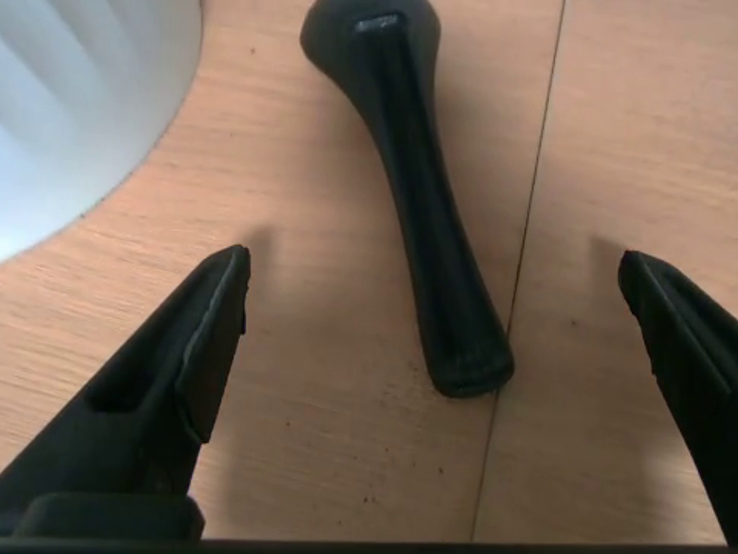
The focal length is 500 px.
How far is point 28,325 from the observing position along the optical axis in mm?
171

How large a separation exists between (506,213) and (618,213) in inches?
1.65

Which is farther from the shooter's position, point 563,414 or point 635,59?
point 635,59

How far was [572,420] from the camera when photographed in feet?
0.487

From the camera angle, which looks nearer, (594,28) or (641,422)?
(641,422)

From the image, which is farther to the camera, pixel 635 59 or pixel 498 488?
pixel 635 59

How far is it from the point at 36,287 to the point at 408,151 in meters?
0.136

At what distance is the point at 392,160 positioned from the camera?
6.75 inches

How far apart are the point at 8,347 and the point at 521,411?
0.539 ft

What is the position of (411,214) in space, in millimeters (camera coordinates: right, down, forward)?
(14, -20, 165)

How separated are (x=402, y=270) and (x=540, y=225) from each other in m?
0.054

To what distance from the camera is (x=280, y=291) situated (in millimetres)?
173

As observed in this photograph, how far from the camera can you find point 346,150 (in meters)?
0.199

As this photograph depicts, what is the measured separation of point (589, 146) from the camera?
0.195 meters

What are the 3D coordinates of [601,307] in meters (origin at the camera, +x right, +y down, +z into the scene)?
(0.078, 0.010, 0.164)

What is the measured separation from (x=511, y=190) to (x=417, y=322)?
0.065 metres

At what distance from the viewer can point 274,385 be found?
15.9 centimetres

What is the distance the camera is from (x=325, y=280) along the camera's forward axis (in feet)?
0.572

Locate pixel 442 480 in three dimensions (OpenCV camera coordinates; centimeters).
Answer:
(2.1, 5.9, 14.4)

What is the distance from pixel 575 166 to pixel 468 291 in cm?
7.7

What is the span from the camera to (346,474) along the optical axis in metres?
0.146
